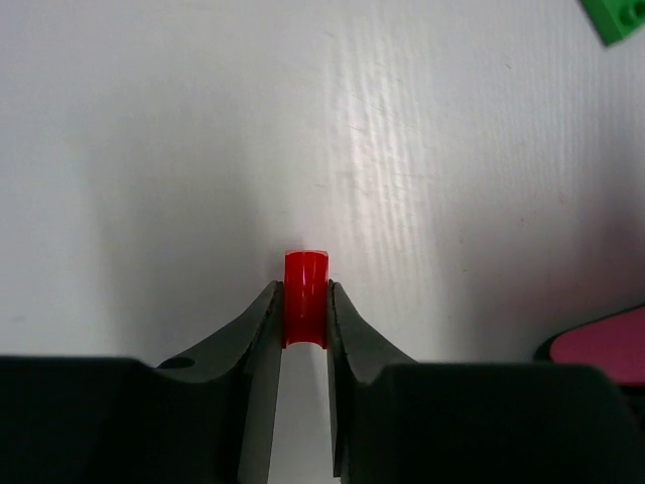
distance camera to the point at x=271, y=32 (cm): 16.7
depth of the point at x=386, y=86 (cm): 17.3
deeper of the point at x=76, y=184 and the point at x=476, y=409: point at x=76, y=184
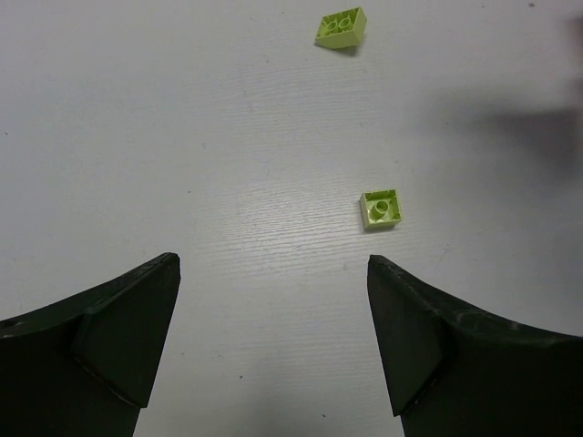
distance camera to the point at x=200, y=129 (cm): 37.9
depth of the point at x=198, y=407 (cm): 31.8
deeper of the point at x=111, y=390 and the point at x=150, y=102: point at x=150, y=102
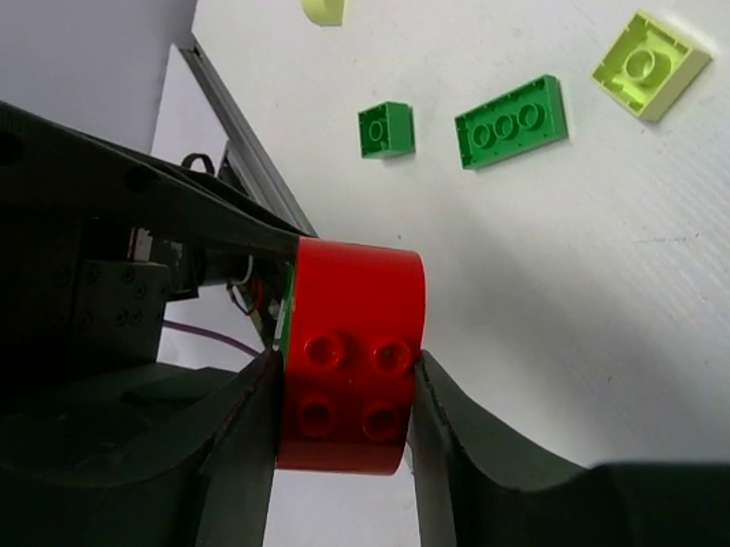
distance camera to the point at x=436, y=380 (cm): 11.5
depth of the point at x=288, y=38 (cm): 47.6
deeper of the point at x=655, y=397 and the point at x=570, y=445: point at x=570, y=445
